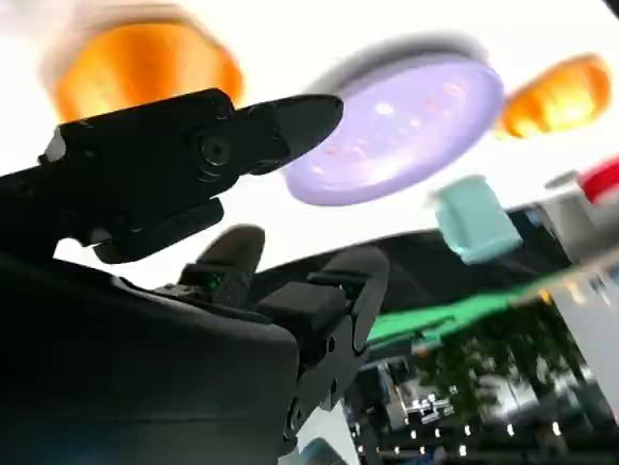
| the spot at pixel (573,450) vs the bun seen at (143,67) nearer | The bun seen at (143,67). |
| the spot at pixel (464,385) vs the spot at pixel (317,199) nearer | The spot at pixel (317,199). |
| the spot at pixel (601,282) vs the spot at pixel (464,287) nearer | The spot at pixel (464,287). |
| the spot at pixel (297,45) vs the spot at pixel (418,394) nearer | The spot at pixel (297,45). |
